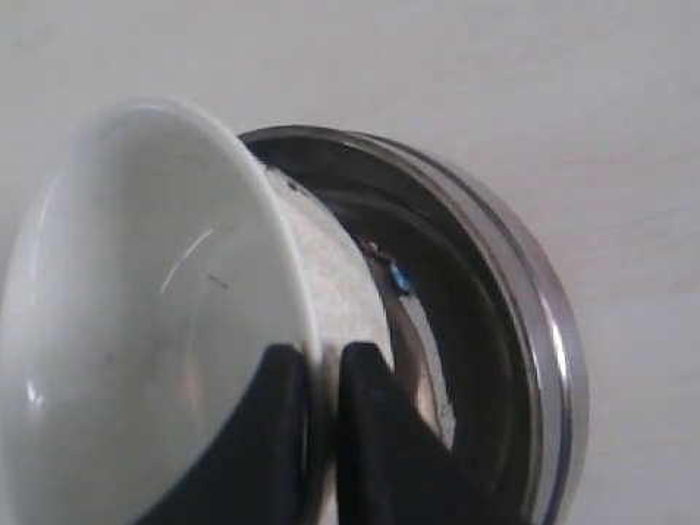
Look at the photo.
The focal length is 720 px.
Q1. Estimate the distance that separates pixel (x=229, y=330) and pixel (x=443, y=35). Answer in m. Roughly is fine.
A1. About 0.14 m apart.

Q2. Please verify whether the lens is less than 0.4 m from pixel (x=38, y=226). Write 1 for yes and 0 for no.
A2. 1

Q3. What distance is pixel (x=443, y=35) from the camera at (m)? Roughly is fine.
A3. Estimated at 0.25 m.

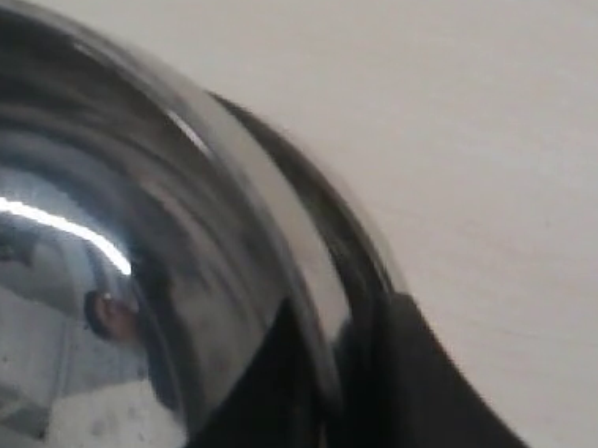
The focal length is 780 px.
Q4. Estimate the distance that separates pixel (x=551, y=14) and pixel (x=537, y=325). Answer in m. Roughly is fine.
A4. About 0.08 m apart.

Q5. Please verify whether the lens is less than 0.1 m from pixel (x=486, y=163). Write 1 for yes and 0 for no.
A5. 0

Q6. What distance is pixel (x=537, y=325) from the camera at (m)? Roughly is fine.
A6. Estimated at 0.20 m.

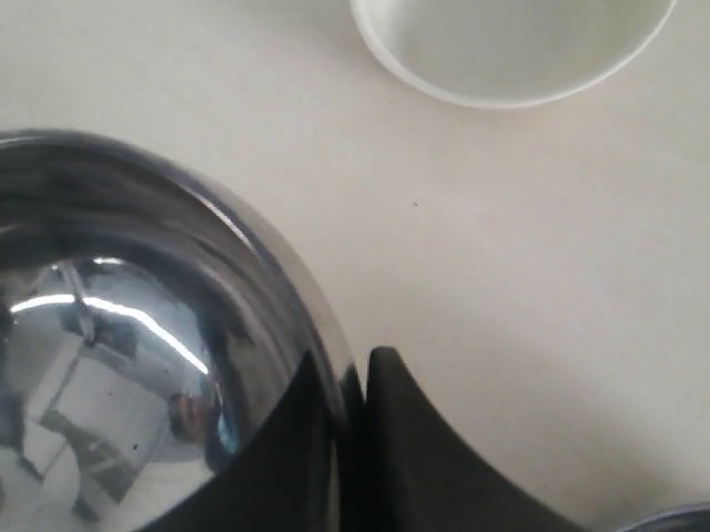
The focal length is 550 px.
Q7. Estimate the distance that separates pixel (x=41, y=288) and pixel (x=79, y=385). Answer in m. Roughly is fine.
A7. About 0.03 m apart.

Q8. Please verify whether the lens is less than 0.3 m from pixel (x=41, y=288). Write 1 for yes and 0 for no.
A8. 1

Q9. What distance is pixel (x=79, y=385) from the camera at (m)? Roughly is fine.
A9. Estimated at 0.15 m.

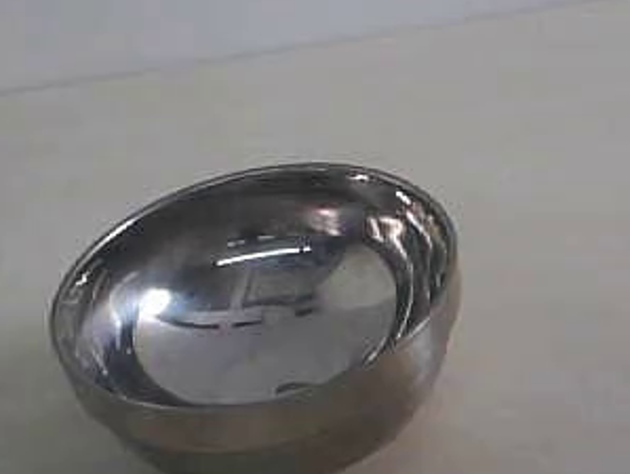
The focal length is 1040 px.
Q10. Estimate the distance that separates pixel (x=32, y=180) and pixel (x=578, y=1). Answer in m. Roughly is fine.
A10. About 0.34 m apart.

Q11. Please verify whether the lens is less than 0.9 m from pixel (x=32, y=180). Write 1 for yes and 0 for no.
A11. 1

Q12. What distance is pixel (x=578, y=1) from the camera at (m)? Roughly is fine.
A12. Estimated at 0.65 m.

